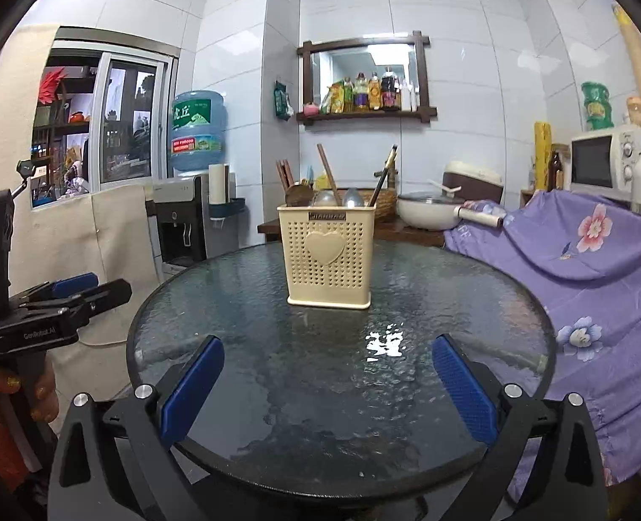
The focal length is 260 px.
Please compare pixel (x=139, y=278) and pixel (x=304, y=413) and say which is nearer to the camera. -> Pixel (x=304, y=413)
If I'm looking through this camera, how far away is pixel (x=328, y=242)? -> Roughly 37.3 centimetres
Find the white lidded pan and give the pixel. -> (x=426, y=208)
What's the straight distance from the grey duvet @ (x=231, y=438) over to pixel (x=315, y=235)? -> Can't see any grey duvet
